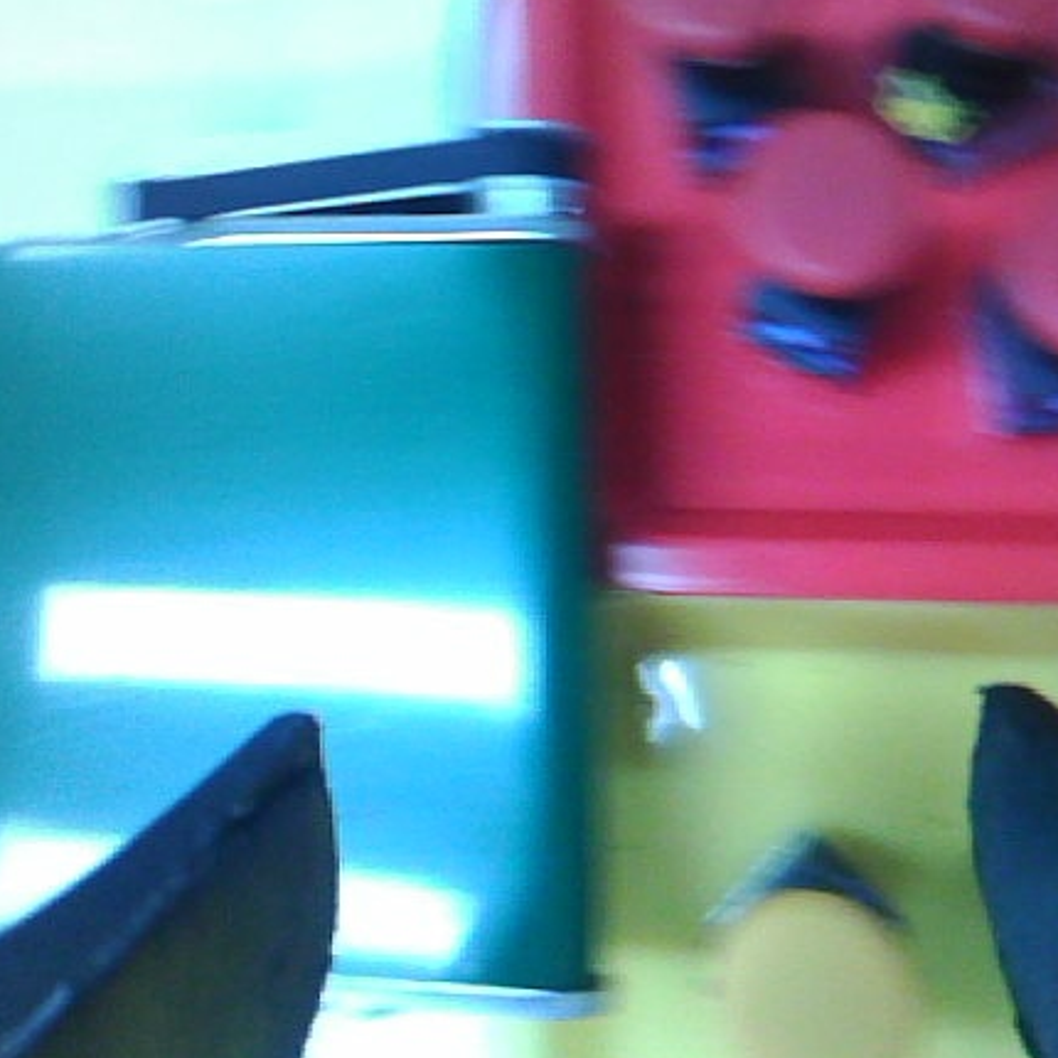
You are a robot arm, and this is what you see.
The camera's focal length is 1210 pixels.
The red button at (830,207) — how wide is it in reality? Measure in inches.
roughly 1.5in
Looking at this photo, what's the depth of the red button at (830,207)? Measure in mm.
roughly 242mm
